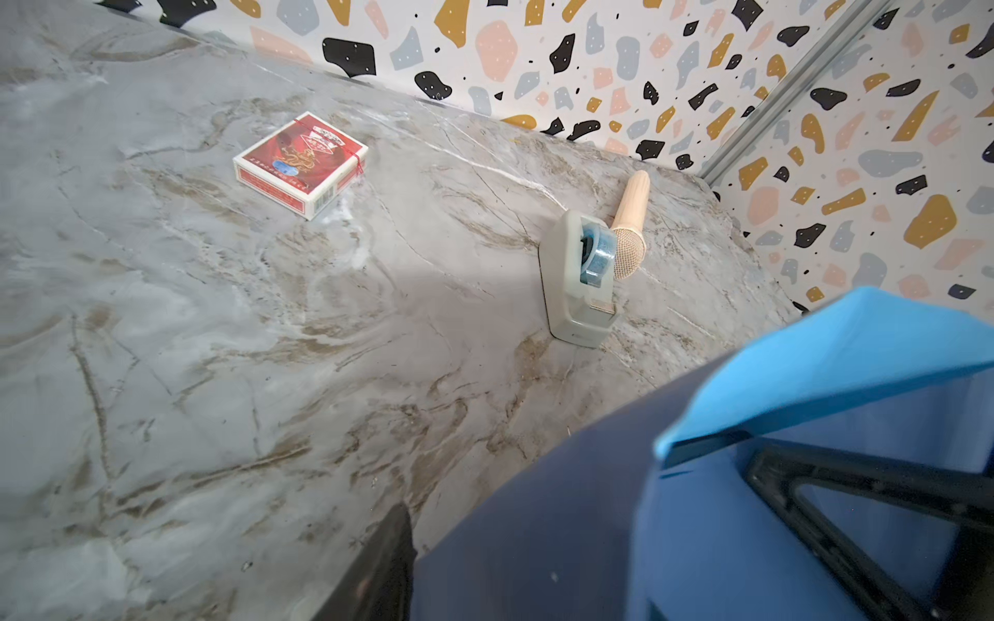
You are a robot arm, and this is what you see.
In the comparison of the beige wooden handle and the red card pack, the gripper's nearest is the red card pack.
